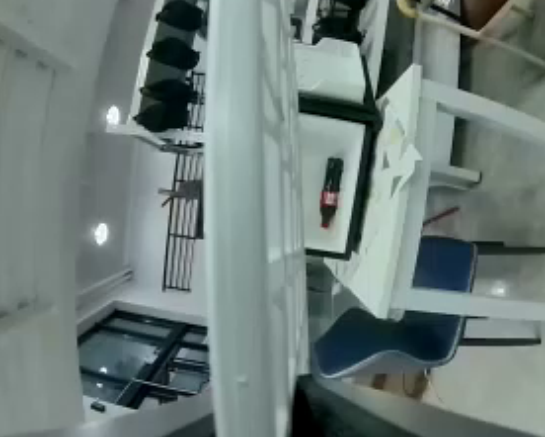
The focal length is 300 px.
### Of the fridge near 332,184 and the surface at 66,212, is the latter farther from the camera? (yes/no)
yes

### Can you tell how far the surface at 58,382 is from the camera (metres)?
approx. 2.019 metres

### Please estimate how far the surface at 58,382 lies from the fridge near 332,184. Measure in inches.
approx. 106.8 inches

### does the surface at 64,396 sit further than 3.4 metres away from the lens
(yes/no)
no

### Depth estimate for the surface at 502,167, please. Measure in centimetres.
approx. 119.4 centimetres

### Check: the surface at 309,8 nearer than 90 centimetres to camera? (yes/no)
no

